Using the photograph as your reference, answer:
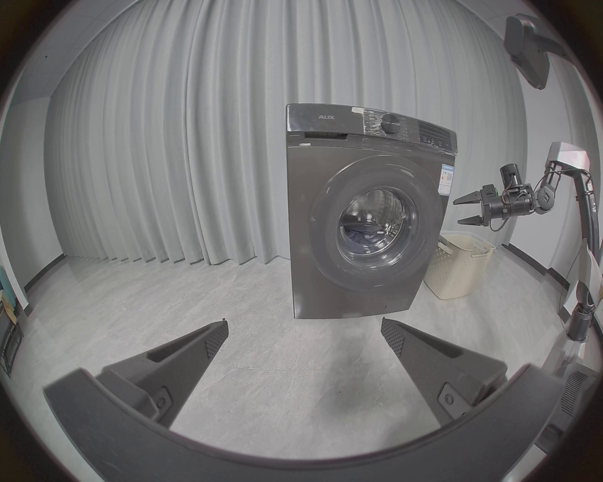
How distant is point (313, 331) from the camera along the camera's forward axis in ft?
2.236

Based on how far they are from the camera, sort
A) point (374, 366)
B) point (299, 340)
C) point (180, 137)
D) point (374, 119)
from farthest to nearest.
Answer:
point (180, 137) → point (299, 340) → point (374, 366) → point (374, 119)

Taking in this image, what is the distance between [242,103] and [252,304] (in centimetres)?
112.4

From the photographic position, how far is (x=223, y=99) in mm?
701

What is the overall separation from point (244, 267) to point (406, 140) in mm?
1162

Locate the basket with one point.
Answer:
(458,273)

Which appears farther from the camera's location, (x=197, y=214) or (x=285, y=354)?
(x=197, y=214)

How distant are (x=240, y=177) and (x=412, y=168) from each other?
3.043 ft

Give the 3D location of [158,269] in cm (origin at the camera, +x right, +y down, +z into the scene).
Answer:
(-117.8, 24.3, 108.6)

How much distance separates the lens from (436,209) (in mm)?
485

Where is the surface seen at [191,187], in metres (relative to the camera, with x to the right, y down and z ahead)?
(-0.697, -0.341, 0.898)

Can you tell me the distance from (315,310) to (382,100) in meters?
1.215

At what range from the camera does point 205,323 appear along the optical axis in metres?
0.699

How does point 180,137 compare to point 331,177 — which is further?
point 180,137

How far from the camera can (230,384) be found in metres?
0.447

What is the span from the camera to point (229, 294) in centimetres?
89.5

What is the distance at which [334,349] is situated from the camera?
59.2 centimetres

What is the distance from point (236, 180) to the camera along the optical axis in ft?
3.144
